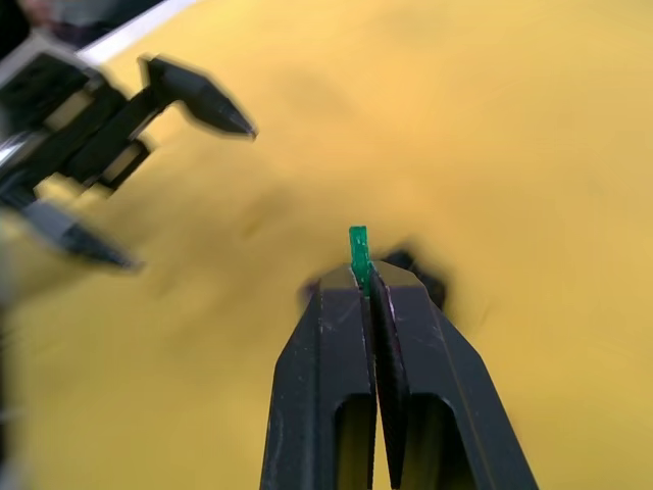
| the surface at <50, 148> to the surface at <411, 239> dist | 18 centimetres |
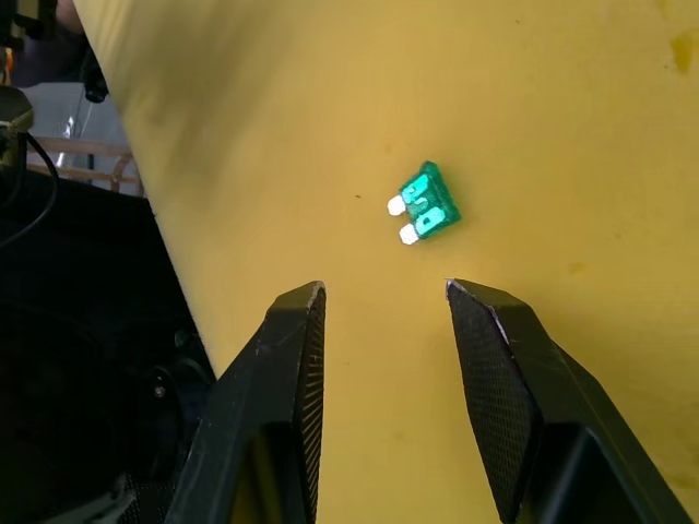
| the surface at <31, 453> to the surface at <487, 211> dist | 24 centimetres |
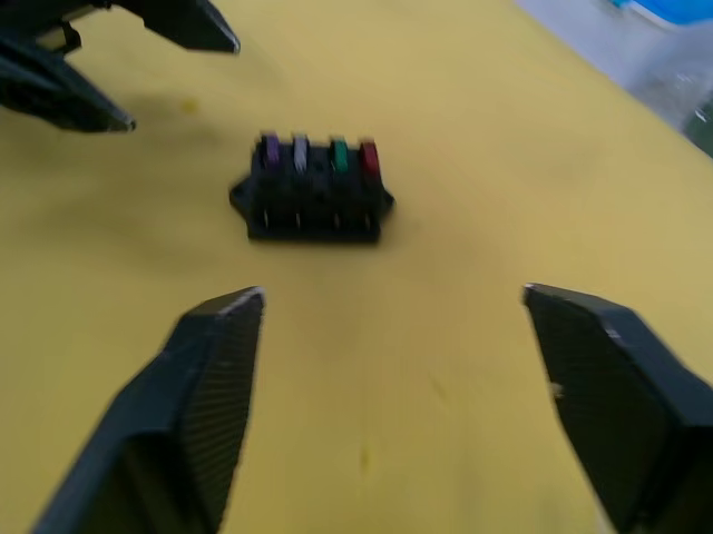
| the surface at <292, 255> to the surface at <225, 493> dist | 14 centimetres |
